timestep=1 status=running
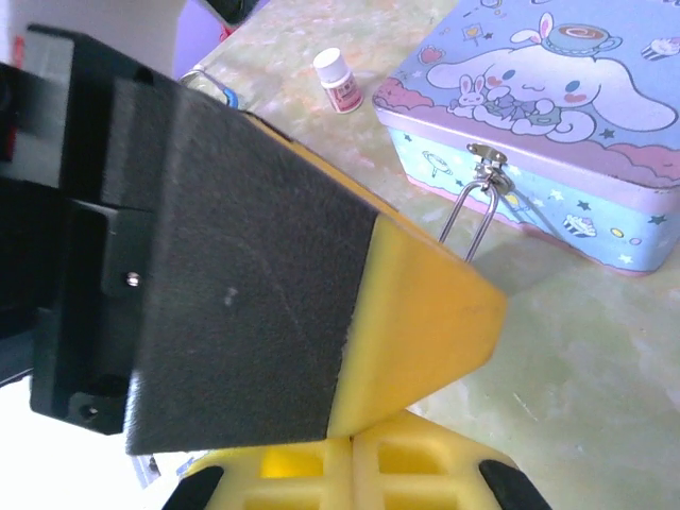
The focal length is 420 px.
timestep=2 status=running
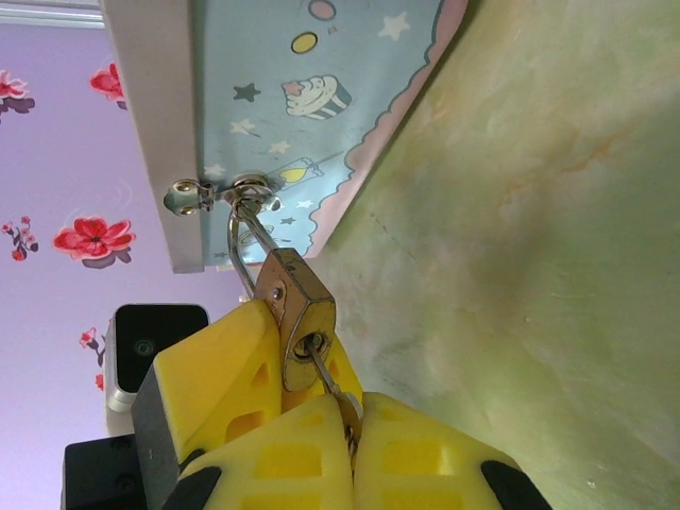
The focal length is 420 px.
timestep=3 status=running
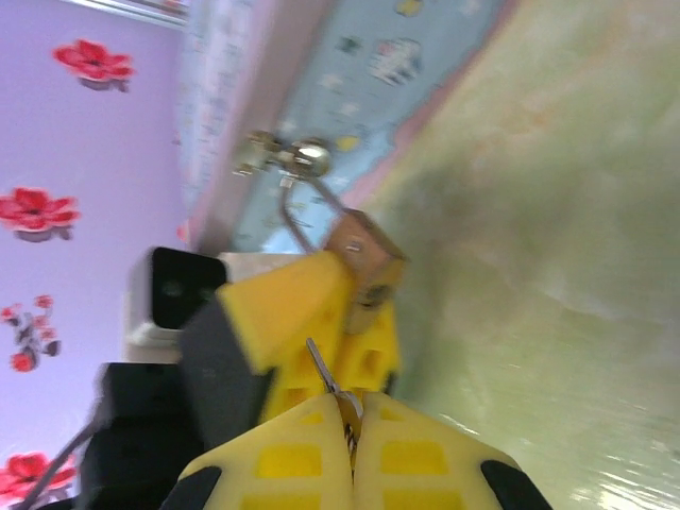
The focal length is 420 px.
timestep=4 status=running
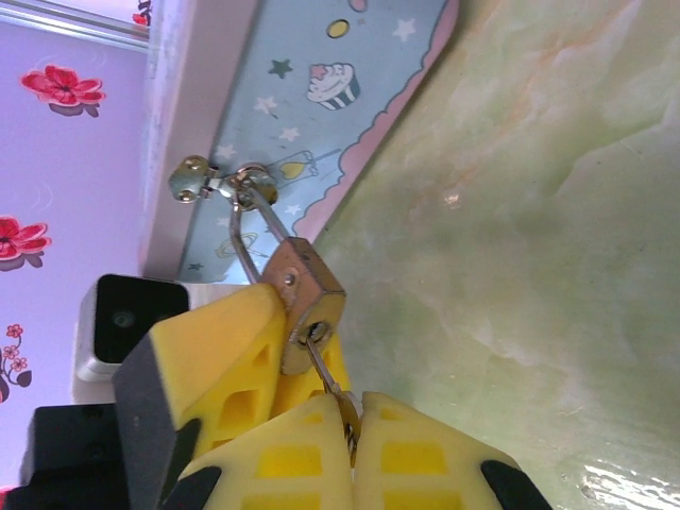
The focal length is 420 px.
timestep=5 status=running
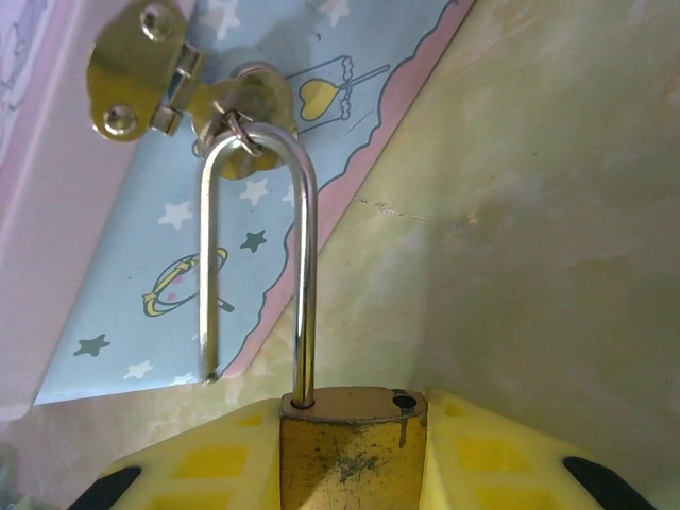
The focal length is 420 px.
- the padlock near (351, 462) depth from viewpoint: 7.5 centimetres
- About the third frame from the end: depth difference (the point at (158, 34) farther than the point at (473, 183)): 61.8 centimetres
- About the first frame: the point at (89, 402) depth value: 7.5 centimetres
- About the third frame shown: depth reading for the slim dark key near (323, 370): 11.8 centimetres
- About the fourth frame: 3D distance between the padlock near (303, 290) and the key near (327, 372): 2.2 centimetres
